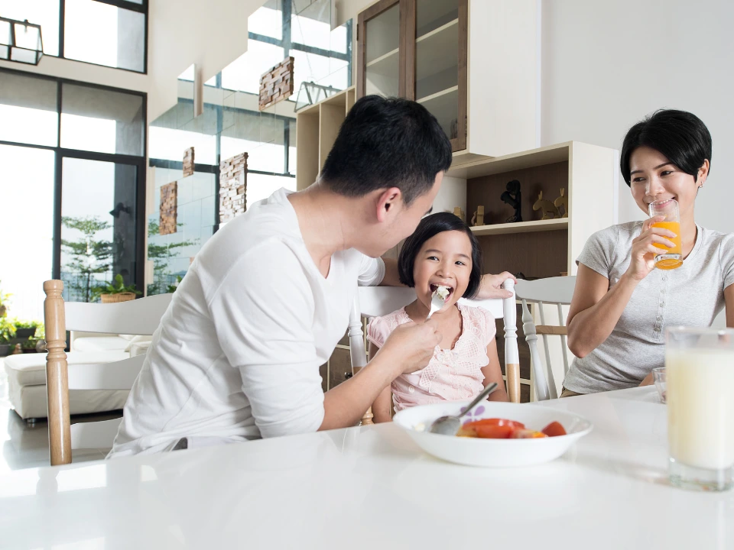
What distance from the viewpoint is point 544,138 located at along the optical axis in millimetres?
3029

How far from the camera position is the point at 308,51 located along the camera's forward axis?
14.5 feet

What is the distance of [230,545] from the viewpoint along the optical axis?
44 cm

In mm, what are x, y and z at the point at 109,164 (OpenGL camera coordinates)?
(-3114, 1341, -7638)

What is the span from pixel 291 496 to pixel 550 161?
2.61 meters

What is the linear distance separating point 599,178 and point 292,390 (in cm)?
216

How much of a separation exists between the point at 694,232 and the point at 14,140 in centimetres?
762

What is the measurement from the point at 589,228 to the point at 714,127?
603 mm

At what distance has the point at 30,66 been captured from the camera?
7.27 metres

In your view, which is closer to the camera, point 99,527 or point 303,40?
point 99,527

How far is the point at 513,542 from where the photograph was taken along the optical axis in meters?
0.43

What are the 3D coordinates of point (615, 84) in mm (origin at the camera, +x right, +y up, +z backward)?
(1099, 845, -2678)

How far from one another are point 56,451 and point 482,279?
961 millimetres

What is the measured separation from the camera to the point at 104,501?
529mm

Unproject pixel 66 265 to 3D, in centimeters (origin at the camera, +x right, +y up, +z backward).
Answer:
(-355, 11, -746)

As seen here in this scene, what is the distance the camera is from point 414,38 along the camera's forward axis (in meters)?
3.19

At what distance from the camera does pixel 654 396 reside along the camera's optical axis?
1.00 metres

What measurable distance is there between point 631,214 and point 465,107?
90cm

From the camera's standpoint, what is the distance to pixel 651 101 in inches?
99.7

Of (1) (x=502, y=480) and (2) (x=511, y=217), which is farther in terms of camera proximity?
(2) (x=511, y=217)

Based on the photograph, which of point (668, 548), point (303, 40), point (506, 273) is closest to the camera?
point (668, 548)

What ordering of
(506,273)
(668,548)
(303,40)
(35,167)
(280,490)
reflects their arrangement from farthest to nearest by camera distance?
(35,167)
(303,40)
(506,273)
(280,490)
(668,548)
